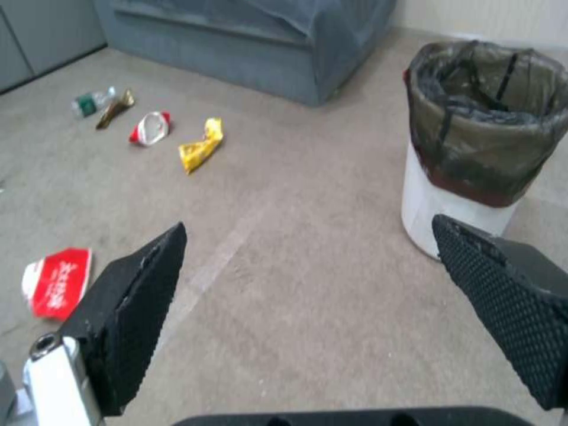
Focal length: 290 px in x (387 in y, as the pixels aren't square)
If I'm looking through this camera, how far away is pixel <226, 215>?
0.780 metres
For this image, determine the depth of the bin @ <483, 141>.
0.456 metres
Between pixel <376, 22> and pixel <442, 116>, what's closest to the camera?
pixel <442, 116>
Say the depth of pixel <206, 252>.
0.704 metres
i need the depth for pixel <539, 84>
0.541 metres
